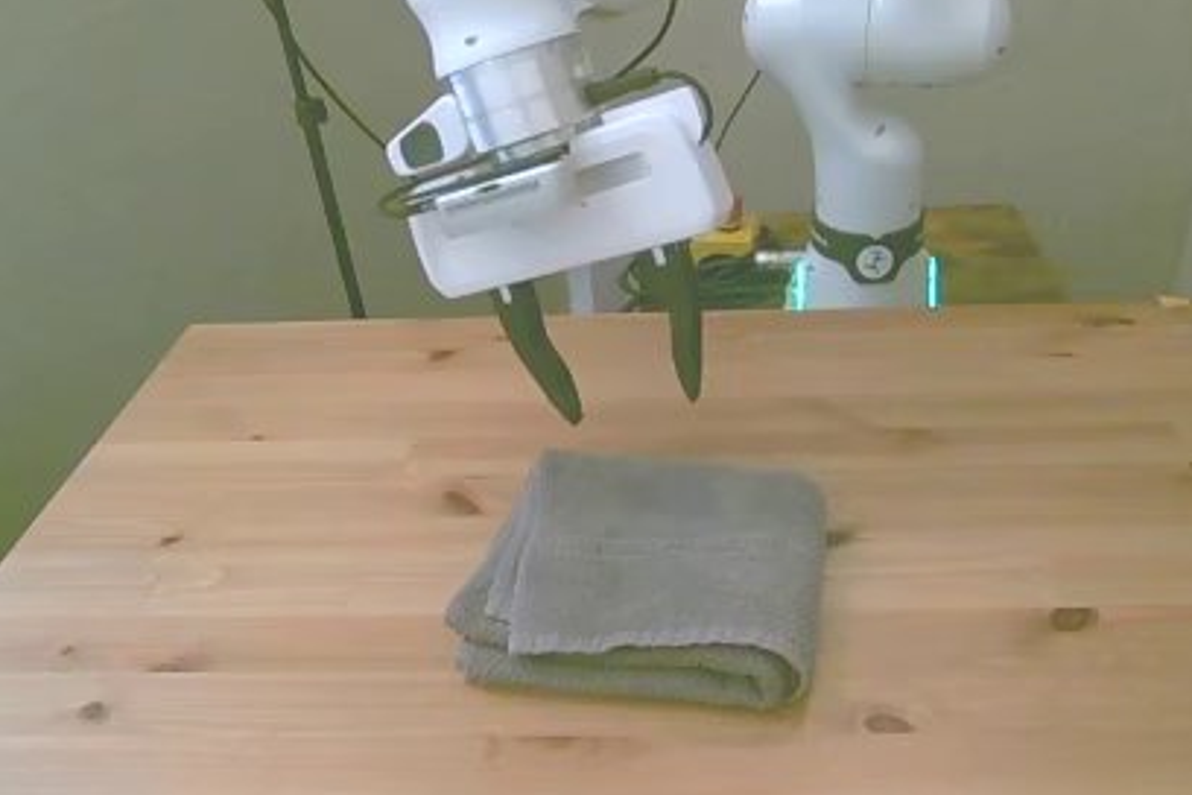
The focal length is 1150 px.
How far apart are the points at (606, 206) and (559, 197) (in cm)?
3.1
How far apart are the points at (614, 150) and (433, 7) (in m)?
0.12
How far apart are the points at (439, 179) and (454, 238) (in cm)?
4.0
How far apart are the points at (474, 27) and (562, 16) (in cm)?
5.3
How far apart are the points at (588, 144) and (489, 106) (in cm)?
5.8
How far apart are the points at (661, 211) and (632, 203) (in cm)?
1.8
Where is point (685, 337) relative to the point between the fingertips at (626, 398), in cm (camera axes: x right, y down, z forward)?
3.7, -3.7, -3.3
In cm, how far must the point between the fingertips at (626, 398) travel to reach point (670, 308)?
7.9
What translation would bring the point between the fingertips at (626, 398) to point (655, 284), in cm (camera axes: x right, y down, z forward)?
2.0, -6.7, -5.3
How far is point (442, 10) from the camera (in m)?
0.62
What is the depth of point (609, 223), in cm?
66.5
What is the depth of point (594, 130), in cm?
64.6
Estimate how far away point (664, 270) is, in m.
0.67
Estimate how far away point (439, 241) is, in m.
0.71
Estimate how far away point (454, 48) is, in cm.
62.9
